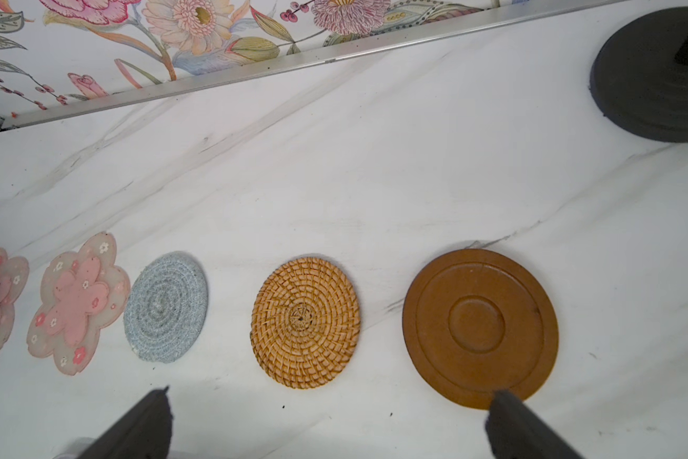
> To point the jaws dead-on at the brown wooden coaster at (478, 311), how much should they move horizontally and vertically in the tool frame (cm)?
11.4 centimetres to the right and 9.4 centimetres down
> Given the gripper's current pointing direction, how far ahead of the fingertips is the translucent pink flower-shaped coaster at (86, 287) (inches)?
approximately 11.1 inches
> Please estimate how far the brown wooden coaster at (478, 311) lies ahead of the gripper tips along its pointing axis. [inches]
approximately 5.9 inches
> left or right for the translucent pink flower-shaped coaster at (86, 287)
left
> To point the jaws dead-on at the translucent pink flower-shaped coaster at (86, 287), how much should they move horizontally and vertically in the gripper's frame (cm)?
29.8 centimetres to the left and 17.6 centimetres down
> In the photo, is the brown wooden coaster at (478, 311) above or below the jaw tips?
above
